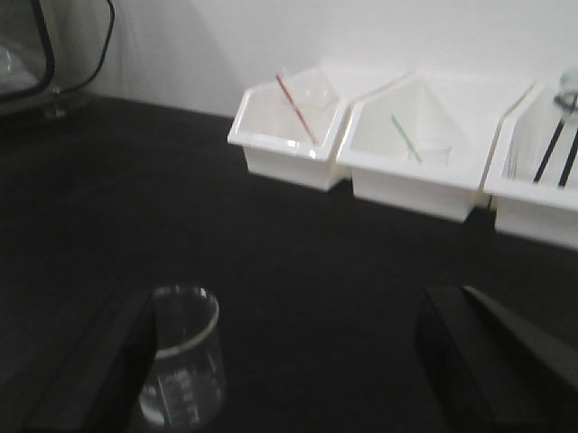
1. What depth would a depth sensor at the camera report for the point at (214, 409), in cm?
28.6 centimeters
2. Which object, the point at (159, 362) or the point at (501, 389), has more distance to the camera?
the point at (159, 362)
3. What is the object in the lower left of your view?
It looks like a pale grey cylinder, perhaps a cup or a roll, standing upright.
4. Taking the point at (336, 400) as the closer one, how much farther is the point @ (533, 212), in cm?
11.3 centimeters
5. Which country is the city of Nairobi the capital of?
Nairobi is the capital of Kenya.
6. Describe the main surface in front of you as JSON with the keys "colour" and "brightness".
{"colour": "black", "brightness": "dark"}
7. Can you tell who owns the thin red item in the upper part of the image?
No, the photo can't show that.
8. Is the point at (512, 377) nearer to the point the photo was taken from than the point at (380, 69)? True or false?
true
